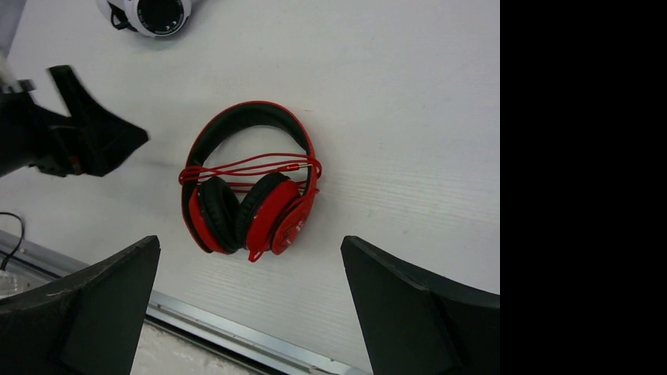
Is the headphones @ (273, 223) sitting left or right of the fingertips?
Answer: Right
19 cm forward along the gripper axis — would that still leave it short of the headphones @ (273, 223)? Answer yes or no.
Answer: No
